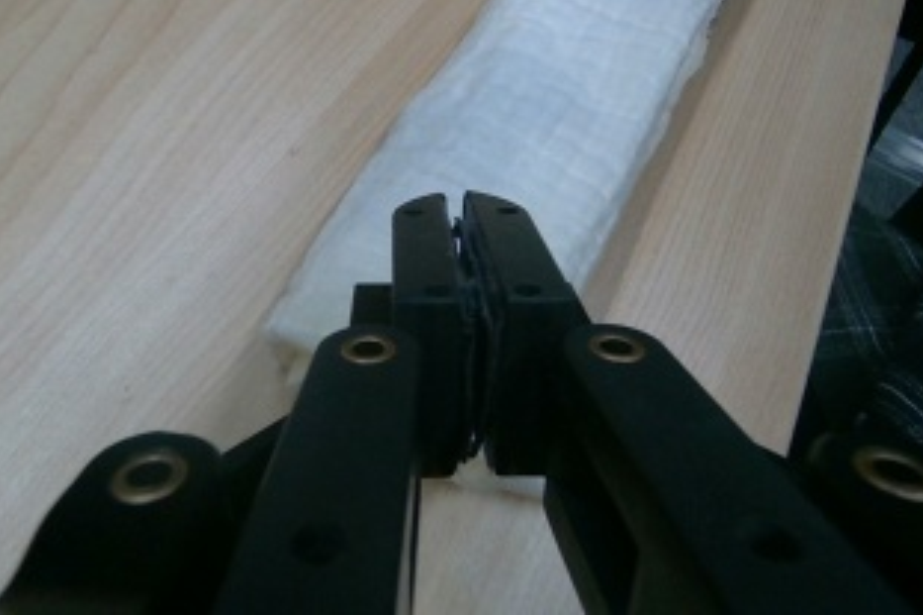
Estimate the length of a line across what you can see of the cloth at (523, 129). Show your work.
Physical span ≈ 7.0 cm
Endpoints: (442, 72), (622, 199)
Span in the image = √((622 − 442)² + (199 − 72)²) = 220 px
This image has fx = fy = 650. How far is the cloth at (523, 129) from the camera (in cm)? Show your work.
Depth = focal length × physical span / span in the image = 650 × 7.0 / 220 = 20.7 cm
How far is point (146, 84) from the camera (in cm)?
19.8
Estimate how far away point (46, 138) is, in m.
0.186
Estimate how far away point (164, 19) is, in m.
0.211
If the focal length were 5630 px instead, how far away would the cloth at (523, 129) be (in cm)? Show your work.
Depth = focal length × physical span / span in the image = 5630 × 7.0 / 220 = 179.1 cm
